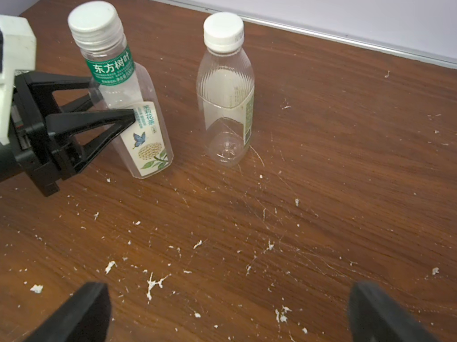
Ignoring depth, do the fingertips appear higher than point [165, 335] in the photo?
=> yes
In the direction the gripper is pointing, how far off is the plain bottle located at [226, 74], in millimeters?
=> 248 mm
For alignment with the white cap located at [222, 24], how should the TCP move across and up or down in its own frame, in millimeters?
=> right by 5 mm, then up by 41 mm
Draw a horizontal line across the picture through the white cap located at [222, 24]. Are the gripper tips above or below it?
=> below
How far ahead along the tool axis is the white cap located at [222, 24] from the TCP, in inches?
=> 10 in
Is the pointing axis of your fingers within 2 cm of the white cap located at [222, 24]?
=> no
